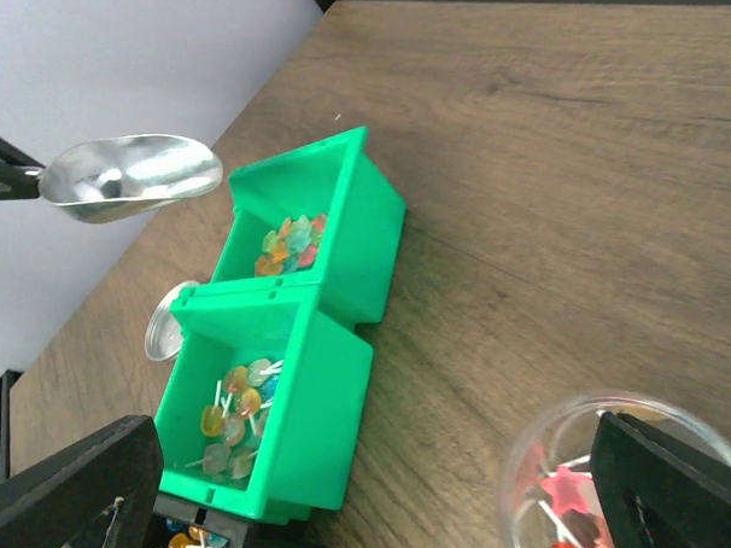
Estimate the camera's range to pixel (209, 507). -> 23.3 cm
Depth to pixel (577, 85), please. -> 33.5 cm
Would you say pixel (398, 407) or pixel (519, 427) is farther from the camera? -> Pixel (398, 407)
